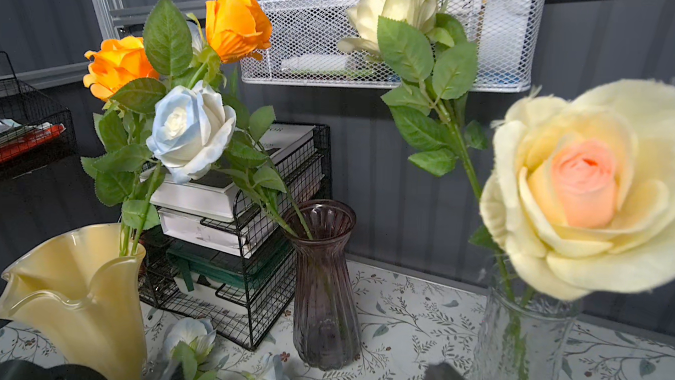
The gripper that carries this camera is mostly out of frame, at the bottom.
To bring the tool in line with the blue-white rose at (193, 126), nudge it left.
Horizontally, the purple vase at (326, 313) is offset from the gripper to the right.
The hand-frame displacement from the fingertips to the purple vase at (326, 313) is 2.3 cm to the right, 24.5 cm down and 26.2 cm forward.
